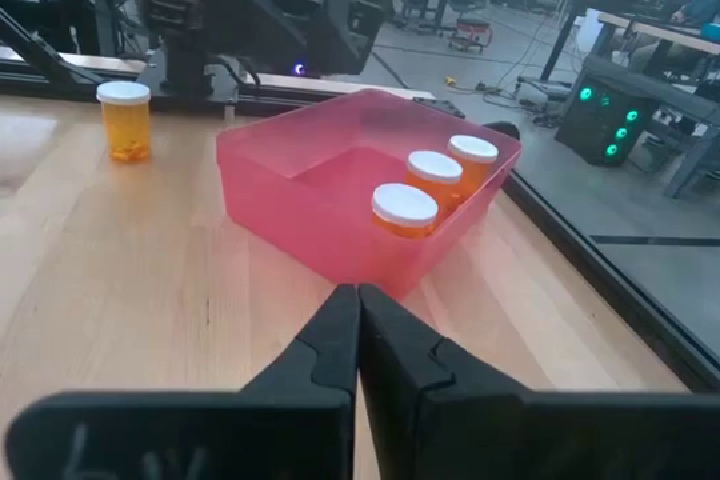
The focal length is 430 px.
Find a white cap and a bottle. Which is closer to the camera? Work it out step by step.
White cap: at (404, 206), depth ≈ 29.6 cm
Bottle: at (472, 151), depth ≈ 39.3 cm
Compare the depths: 29.6 < 39.3
Answer: white cap
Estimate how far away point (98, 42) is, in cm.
173.7
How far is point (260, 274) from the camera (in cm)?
32.3
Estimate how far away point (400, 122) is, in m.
0.507
